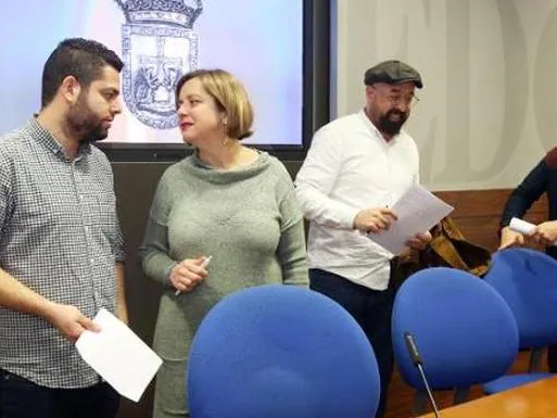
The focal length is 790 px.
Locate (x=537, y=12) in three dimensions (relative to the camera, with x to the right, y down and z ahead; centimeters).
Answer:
(147, -111, 444)

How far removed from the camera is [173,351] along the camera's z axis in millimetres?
2099

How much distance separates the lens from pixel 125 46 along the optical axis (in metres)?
2.96

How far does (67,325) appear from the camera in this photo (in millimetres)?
1750

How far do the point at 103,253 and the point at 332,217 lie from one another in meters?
1.00

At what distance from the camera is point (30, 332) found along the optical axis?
1.85 m

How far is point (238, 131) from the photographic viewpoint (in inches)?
86.3

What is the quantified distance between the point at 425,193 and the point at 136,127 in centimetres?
117

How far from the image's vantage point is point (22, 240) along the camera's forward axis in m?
1.83

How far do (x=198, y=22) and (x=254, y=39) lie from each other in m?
0.28

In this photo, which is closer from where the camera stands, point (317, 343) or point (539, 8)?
point (317, 343)

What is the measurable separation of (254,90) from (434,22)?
3.78 ft

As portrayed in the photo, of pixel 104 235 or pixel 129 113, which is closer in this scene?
pixel 104 235

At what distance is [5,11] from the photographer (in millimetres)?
2682

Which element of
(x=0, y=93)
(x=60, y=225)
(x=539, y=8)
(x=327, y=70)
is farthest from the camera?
(x=539, y=8)

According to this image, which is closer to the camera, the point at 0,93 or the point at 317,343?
the point at 317,343

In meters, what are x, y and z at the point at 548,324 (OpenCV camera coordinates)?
(1.02, 0.43, 2.96)

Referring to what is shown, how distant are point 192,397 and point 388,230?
1.15 m

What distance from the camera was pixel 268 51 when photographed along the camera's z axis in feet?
11.1

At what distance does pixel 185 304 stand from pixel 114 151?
1057 millimetres

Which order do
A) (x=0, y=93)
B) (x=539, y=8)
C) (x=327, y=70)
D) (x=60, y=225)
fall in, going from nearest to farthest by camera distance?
(x=60, y=225) < (x=0, y=93) < (x=327, y=70) < (x=539, y=8)

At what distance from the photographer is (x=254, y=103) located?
3361 millimetres

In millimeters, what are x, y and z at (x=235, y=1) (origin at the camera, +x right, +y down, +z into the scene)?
(-178, -852, 3253)
